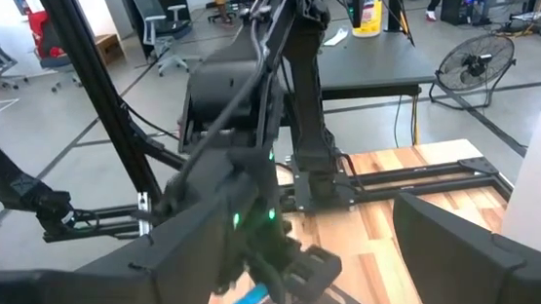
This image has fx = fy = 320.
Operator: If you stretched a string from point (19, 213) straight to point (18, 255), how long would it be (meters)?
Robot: 0.47
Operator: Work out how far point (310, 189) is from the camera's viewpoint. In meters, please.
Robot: 0.69
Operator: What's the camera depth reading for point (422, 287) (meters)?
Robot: 0.09
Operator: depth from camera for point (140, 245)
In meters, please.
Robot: 0.07
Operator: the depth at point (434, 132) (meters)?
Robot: 2.39
